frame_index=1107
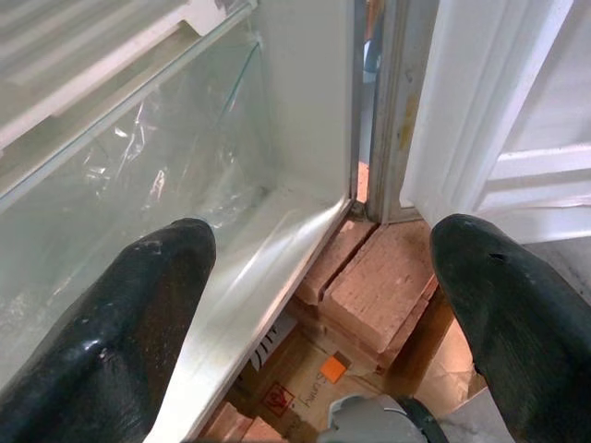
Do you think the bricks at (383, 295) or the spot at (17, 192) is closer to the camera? Closer: the spot at (17, 192)
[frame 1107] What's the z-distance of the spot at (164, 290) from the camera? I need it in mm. Roughly 70 mm from the viewpoint.
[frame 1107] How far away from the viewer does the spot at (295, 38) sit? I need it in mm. The depth is 318 mm.
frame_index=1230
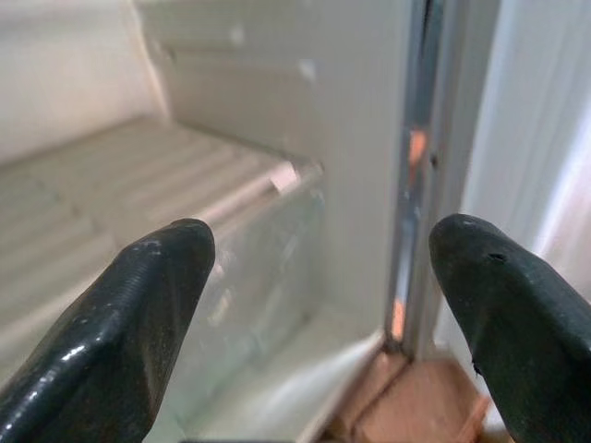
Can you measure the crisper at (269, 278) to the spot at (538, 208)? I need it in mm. Just about 266 mm.
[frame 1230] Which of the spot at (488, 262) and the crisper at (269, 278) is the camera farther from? It would be the crisper at (269, 278).
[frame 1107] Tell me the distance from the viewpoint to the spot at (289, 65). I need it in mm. Roughly 343 mm.
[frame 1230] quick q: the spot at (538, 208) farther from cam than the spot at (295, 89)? no
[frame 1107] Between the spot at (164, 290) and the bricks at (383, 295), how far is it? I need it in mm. Just about 405 mm.
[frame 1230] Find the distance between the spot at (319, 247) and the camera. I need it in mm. It's roughly 446 mm from the lens.
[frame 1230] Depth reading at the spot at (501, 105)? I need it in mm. Depth: 246 mm.
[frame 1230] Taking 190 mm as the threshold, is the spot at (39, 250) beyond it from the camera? yes
